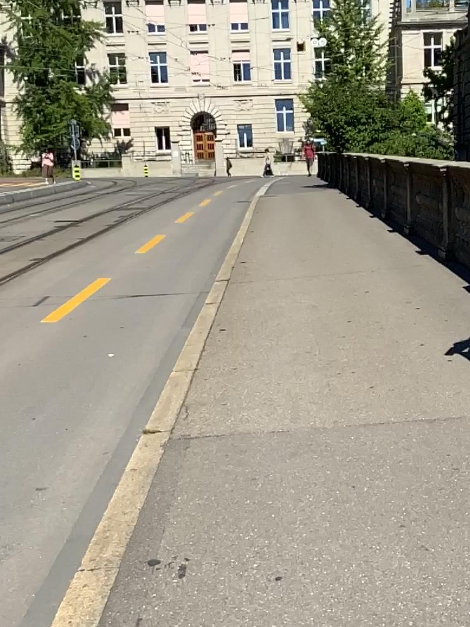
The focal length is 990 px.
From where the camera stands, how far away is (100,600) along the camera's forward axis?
3226 mm

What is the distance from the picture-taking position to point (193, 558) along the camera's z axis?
3.47 meters

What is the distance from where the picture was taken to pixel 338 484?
4.11 meters

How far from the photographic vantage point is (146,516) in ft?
12.9

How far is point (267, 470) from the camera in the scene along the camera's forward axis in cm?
436
